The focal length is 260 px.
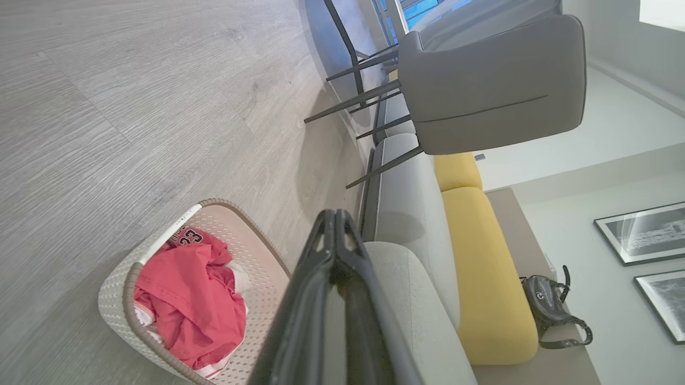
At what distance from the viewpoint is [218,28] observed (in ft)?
2.525

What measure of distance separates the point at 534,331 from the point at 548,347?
230 millimetres

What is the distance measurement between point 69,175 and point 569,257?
8.677 feet

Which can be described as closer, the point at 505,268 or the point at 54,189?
the point at 54,189

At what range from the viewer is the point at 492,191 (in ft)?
7.822

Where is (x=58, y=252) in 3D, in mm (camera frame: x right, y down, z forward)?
(-392, 99, 340)

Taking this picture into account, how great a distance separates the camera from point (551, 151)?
2.394 m

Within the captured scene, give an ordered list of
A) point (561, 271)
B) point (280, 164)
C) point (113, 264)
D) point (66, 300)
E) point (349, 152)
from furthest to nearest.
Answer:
1. point (561, 271)
2. point (349, 152)
3. point (280, 164)
4. point (113, 264)
5. point (66, 300)

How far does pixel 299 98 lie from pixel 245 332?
0.878 meters

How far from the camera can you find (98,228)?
15.38 inches

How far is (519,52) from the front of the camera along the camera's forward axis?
759 mm

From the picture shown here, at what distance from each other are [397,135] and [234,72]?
50.15 inches

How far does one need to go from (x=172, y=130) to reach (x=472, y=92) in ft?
2.914

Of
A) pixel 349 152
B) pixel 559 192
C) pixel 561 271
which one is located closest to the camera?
pixel 349 152

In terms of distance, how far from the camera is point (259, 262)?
1.716ft

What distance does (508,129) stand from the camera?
35.95 inches

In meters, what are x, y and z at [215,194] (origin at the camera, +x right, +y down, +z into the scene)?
(-0.293, 0.029, 0.606)

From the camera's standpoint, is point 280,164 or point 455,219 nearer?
point 280,164

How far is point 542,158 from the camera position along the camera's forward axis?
2.390 metres

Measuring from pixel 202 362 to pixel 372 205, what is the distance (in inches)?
39.54

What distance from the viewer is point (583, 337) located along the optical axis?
56.28 inches

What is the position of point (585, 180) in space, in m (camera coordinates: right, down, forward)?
(2.079, -0.009, 2.135)

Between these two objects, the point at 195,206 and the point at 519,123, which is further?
the point at 519,123
